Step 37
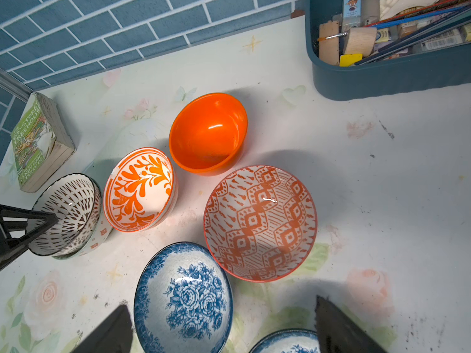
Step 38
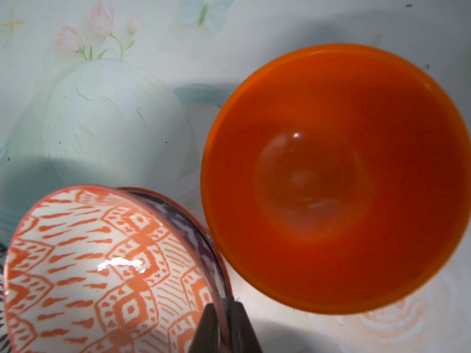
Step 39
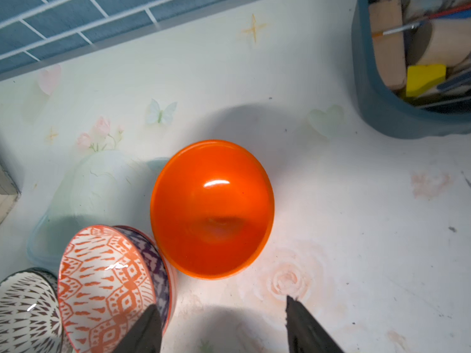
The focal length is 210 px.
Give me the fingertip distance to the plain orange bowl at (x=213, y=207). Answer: About 140 millimeters
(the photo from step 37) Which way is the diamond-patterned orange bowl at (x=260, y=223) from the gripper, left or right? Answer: Right
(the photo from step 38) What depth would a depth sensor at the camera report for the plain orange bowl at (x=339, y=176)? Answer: About 136 millimeters
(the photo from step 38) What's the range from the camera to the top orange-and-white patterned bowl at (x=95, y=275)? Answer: About 133 millimeters
